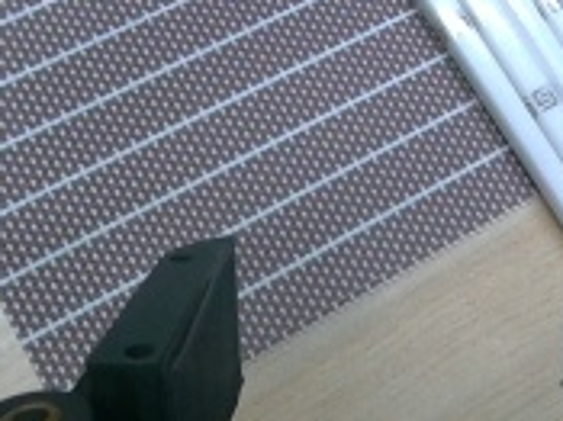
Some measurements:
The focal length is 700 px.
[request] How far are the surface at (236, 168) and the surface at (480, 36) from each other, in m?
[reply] Straight line: 0.061 metres.
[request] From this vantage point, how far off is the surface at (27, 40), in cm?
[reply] Approximately 15.7 centimetres.
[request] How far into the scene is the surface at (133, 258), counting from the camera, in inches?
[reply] Estimated at 5.7 inches.
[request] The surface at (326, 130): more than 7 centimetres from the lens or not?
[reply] Yes.
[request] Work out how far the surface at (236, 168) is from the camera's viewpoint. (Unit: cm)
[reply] 15.1 centimetres, roughly.
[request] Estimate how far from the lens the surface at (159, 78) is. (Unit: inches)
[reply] Estimated at 6.1 inches.
